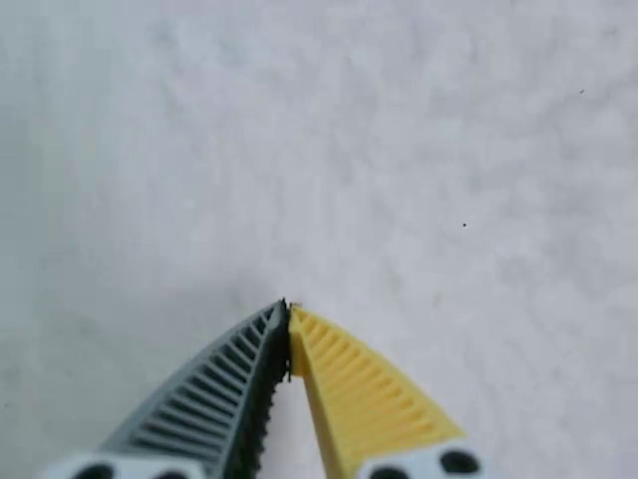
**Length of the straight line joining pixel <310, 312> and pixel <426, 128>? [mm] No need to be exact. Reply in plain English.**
Approximately 73 mm.

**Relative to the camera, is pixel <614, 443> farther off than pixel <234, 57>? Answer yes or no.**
no

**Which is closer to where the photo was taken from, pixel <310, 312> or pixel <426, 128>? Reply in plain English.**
Pixel <310, 312> is closer to the camera.

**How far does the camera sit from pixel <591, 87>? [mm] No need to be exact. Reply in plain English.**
Depth: 152 mm.

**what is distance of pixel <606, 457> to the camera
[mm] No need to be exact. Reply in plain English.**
132 mm.

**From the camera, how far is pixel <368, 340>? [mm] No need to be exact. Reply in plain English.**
That's 138 mm.

